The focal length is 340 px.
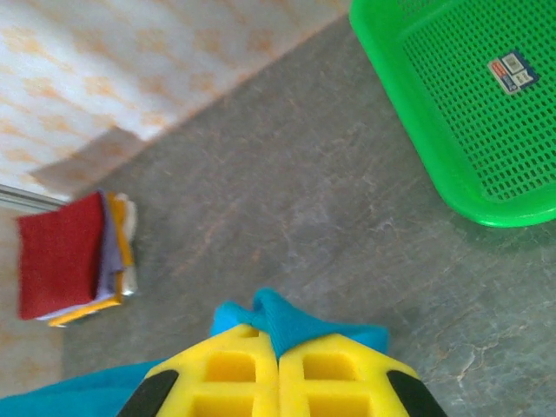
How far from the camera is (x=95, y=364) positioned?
67.0cm

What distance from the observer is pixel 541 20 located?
40.7cm

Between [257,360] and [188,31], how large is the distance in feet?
2.003

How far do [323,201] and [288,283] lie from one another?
0.130 metres

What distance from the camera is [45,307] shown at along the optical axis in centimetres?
64.7

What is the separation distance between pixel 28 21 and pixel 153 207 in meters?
0.358

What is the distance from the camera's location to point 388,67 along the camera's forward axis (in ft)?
1.295

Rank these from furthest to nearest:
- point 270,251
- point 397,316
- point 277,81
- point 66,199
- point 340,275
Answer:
1. point 66,199
2. point 277,81
3. point 270,251
4. point 340,275
5. point 397,316

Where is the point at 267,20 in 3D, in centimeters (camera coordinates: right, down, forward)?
(-2.5, -31.6, 57.6)

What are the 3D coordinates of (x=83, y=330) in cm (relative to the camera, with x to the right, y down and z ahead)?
(-42.1, 26.6, 71.5)

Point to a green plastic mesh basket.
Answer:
(473,104)

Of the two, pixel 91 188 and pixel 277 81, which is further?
pixel 91 188

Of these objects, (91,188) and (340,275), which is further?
(91,188)

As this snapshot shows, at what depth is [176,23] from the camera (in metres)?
0.548

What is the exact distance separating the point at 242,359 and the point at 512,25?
0.532 metres

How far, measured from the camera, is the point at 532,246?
0.359 metres

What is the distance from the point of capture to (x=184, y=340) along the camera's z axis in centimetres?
56.9

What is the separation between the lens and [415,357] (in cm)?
38.9
